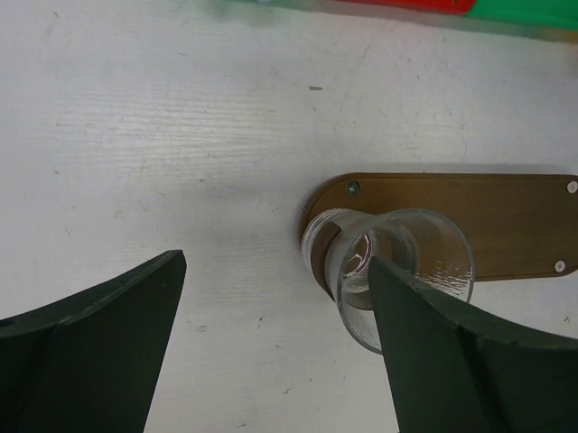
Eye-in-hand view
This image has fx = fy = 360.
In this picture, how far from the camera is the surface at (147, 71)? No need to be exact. around 11 inches
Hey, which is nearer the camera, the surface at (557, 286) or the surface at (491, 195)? the surface at (491, 195)
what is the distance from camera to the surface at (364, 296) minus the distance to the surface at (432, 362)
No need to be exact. around 6 inches
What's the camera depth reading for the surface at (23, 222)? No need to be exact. around 11 inches
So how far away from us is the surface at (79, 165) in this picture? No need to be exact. around 11 inches
